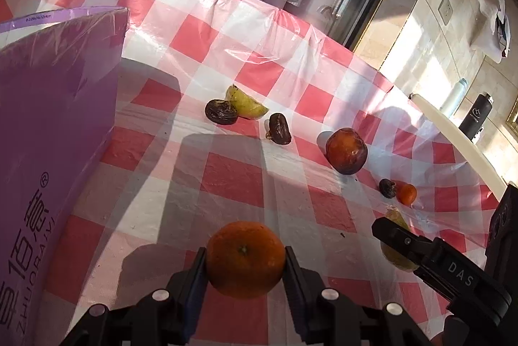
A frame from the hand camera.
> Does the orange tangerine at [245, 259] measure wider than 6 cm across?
no
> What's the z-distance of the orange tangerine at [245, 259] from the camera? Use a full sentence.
Measured from the camera, the orange tangerine at [245, 259] is 9.5 cm away.
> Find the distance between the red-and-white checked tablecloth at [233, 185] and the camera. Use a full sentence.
The estimated depth of the red-and-white checked tablecloth at [233, 185] from the camera is 19.3 cm.
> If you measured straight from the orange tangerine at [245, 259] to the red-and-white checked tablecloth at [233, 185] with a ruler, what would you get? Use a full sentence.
The distance separating the orange tangerine at [245, 259] and the red-and-white checked tablecloth at [233, 185] is roughly 10.6 cm.
